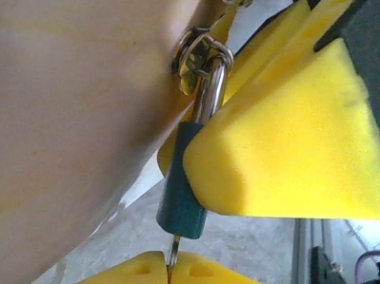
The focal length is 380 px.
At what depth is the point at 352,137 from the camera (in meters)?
0.07

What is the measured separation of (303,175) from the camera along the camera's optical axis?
0.234 feet

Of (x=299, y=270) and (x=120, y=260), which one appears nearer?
(x=120, y=260)

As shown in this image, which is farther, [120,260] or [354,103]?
[120,260]

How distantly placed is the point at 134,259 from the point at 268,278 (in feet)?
1.02

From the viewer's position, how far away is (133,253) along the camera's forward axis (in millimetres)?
236

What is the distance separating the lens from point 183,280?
0.07 m

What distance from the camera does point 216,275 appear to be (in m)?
0.08

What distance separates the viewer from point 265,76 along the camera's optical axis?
76 millimetres

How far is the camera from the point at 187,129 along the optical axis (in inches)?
3.37

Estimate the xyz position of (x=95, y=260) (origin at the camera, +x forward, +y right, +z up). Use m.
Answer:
(0.209, -0.053, -0.067)

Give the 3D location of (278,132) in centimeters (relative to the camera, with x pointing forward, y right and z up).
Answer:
(7.0, 1.6, 0.2)

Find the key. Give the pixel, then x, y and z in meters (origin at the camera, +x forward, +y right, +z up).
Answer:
(171, 258), at (0.085, -0.004, -0.027)

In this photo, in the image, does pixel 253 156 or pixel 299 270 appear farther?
pixel 299 270

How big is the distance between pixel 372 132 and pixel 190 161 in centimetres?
3.4

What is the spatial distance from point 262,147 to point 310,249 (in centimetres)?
46.1

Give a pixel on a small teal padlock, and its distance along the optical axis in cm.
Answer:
[182, 190], 8.5 cm

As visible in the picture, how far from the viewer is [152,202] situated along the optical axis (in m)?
0.28
